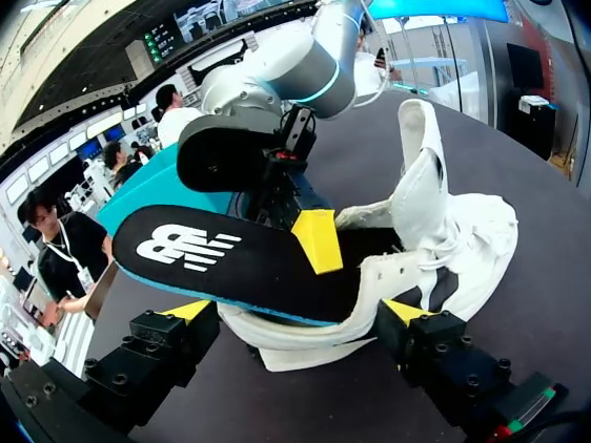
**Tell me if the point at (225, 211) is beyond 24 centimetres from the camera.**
yes

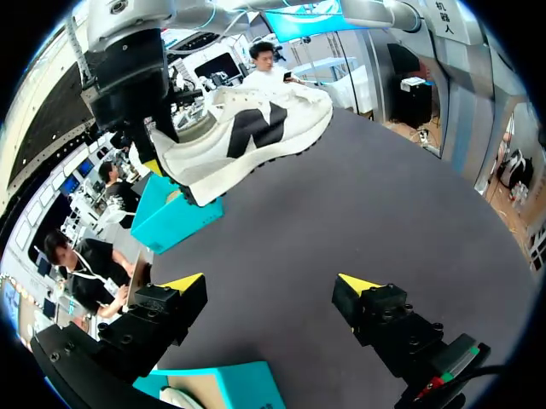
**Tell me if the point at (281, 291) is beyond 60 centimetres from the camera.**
no

